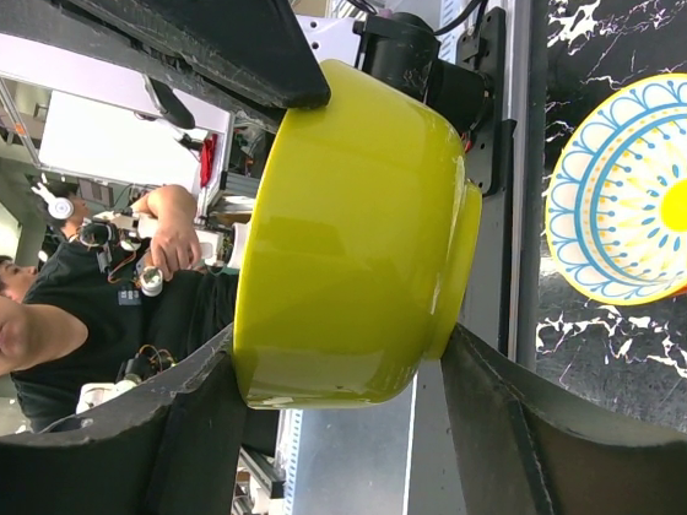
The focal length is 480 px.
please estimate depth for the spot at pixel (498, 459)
I'd say 9.4 cm.

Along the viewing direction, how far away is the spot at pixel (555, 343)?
Estimated at 36.5 cm.

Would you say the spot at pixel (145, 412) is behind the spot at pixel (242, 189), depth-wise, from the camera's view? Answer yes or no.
No.

